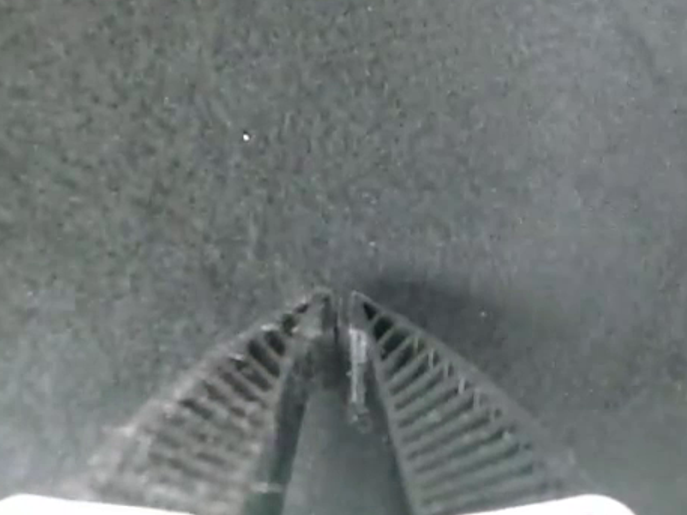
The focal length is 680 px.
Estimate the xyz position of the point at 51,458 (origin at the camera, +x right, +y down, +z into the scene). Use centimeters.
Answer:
(-5.4, 3.7, 13.3)

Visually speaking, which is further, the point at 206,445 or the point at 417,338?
the point at 417,338

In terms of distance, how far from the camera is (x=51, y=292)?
0.13 m

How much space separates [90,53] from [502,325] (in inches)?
3.91

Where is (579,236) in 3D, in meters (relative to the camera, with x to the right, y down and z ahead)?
(0.051, -0.005, 0.146)

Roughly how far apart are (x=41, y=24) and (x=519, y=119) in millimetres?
97

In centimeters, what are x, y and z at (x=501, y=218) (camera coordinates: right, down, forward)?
(3.4, -0.8, 14.4)

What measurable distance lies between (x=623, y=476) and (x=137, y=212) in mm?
118

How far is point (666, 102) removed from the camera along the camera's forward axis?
147mm

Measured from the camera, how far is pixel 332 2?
13.6 cm

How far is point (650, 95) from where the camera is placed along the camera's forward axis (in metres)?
0.15

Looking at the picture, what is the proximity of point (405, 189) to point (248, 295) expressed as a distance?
0.125 ft

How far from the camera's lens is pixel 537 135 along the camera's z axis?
144mm

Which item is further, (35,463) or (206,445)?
(35,463)

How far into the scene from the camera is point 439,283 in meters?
0.14

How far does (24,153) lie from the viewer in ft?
0.43

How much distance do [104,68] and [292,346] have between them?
6.5 cm

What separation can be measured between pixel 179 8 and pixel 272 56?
0.78 inches

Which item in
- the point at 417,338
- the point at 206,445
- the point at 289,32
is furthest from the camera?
the point at 289,32

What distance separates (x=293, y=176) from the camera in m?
0.14

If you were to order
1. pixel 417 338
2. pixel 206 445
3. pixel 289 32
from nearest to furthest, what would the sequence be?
pixel 206 445 < pixel 417 338 < pixel 289 32

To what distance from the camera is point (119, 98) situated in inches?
5.19

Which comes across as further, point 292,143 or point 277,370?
point 292,143
